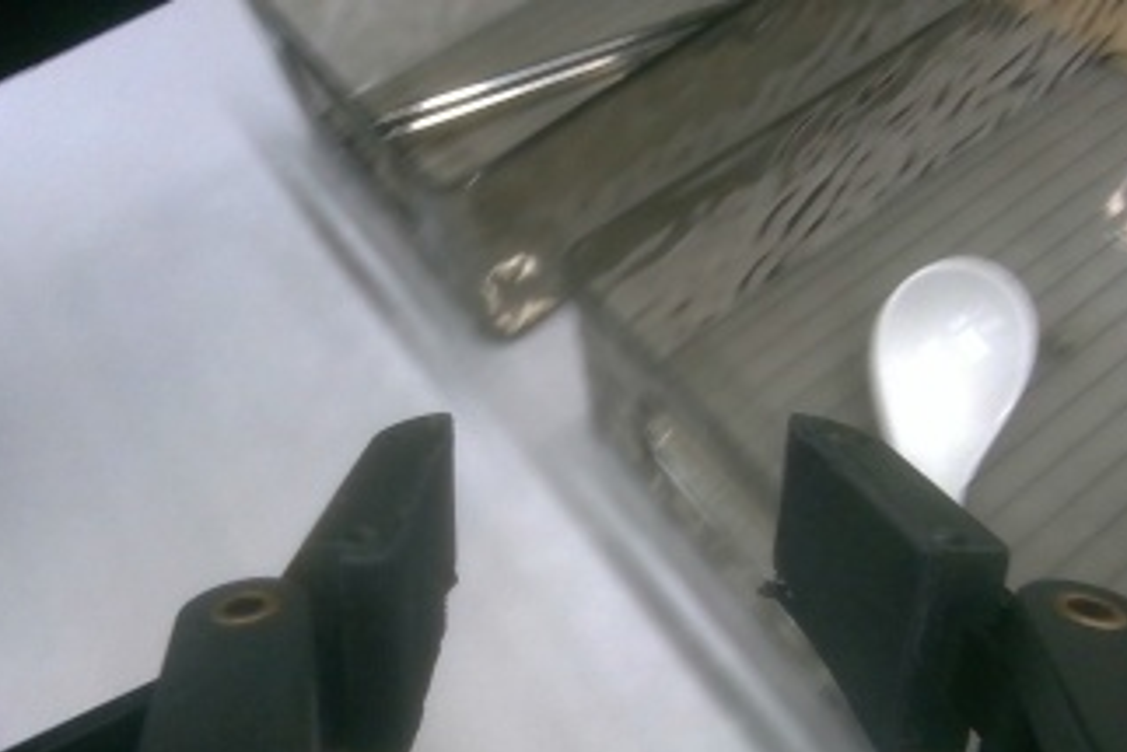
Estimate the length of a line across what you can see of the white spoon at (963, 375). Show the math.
Actual size ~ 4.3 cm
Edge pixels: (876, 325), (1013, 403)
Apparent size = sqrt((1013 - 876)**2 + (403 - 325)**2) = 158 px
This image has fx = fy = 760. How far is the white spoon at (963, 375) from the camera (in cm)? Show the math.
Depth = focal length * actual size / apparent size = 760 * 4.3 / 158 = 20.7 cm
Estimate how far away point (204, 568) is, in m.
0.24
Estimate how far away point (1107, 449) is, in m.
0.22
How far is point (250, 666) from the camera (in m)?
0.06
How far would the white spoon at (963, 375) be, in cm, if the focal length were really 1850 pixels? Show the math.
Depth = focal length * actual size / apparent size = 1850 * 4.3 / 158 = 50.3 cm
